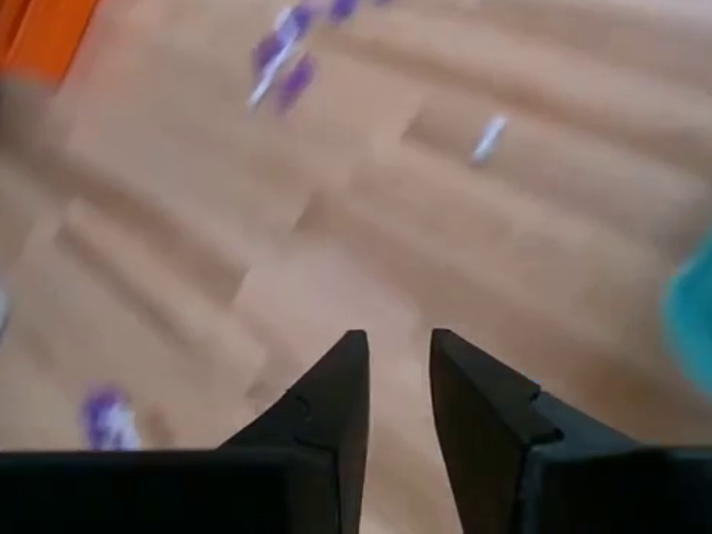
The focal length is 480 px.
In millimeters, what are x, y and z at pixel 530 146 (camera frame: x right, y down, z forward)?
(106, -74, 291)

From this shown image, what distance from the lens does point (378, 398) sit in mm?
312

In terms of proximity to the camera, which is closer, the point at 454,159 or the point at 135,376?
the point at 454,159

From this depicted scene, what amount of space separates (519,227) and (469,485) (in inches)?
9.12

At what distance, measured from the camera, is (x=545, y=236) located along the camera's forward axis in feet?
0.92

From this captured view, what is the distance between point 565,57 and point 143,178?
35.3 cm

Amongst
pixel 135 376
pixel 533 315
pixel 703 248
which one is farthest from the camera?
pixel 135 376

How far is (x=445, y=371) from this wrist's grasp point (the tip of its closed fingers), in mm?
21

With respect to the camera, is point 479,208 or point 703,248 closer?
point 703,248

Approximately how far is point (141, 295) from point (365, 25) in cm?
28.6

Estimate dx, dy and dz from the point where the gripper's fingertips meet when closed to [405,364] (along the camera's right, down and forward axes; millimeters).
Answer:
(21, 44, 198)

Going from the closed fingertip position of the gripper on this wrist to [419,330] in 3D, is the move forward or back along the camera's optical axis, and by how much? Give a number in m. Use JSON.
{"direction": "forward", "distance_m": 0.198}

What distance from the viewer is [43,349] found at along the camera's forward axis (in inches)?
18.16

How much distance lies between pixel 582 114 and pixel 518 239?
0.08 metres

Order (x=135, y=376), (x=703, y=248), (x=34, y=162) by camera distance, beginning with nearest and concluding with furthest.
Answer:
1. (x=703, y=248)
2. (x=135, y=376)
3. (x=34, y=162)

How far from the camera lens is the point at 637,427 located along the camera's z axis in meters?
0.25

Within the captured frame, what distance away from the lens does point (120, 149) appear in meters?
0.45

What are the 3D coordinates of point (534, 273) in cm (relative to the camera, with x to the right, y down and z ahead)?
(10.5, 0.4, 28.1)

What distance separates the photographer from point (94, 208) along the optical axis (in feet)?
1.50

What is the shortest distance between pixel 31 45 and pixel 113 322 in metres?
0.28

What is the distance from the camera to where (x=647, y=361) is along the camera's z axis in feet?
0.82

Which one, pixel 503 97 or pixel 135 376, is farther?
pixel 135 376

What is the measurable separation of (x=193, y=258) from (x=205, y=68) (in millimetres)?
167

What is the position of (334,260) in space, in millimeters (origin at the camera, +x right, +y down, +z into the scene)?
(-15, -5, 339)

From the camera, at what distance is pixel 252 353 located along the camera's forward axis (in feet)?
1.18

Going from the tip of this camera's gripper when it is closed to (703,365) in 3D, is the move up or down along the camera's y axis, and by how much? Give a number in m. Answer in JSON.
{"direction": "down", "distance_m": 0.029}

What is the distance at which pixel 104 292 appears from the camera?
435 mm
